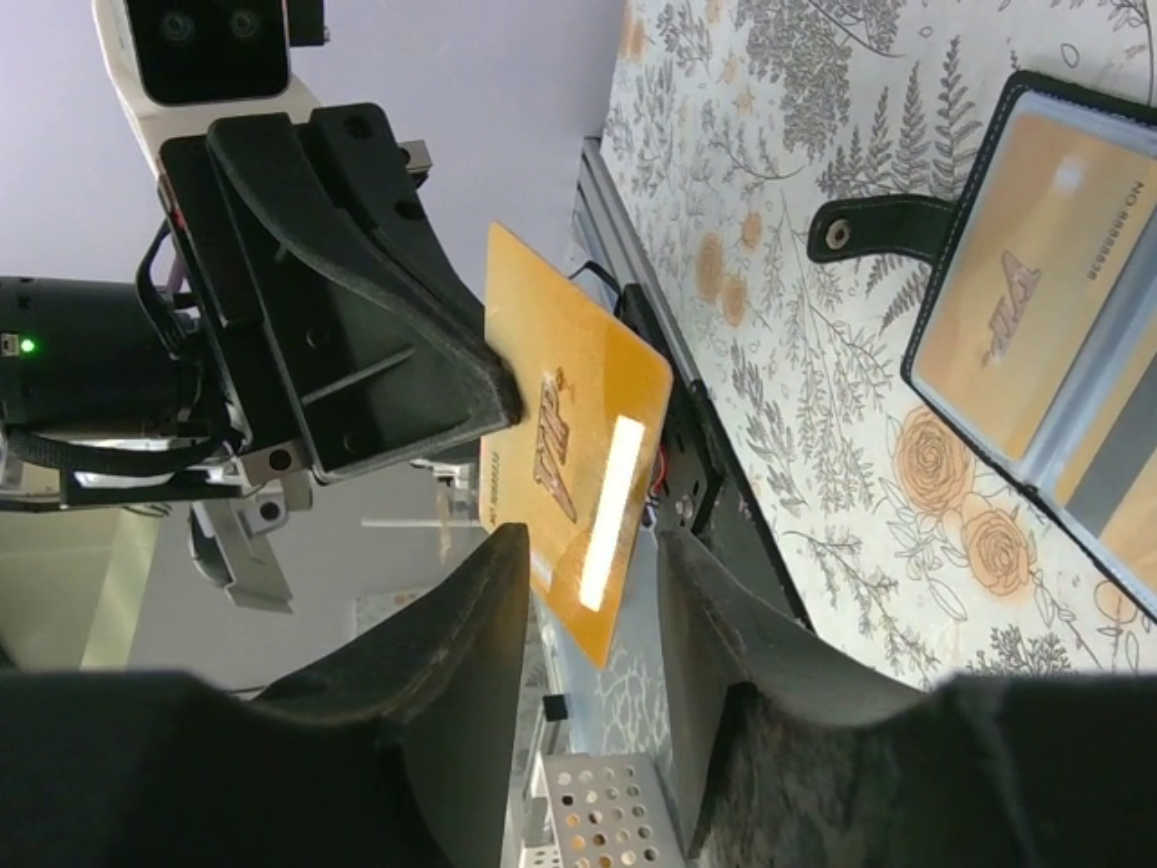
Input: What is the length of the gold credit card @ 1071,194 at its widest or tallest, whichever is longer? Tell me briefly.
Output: 85 millimetres, roughly.
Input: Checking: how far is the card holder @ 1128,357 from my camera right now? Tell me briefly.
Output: Approximately 190 millimetres.
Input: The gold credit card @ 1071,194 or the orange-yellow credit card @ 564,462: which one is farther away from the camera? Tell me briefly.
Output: I'd go with the gold credit card.
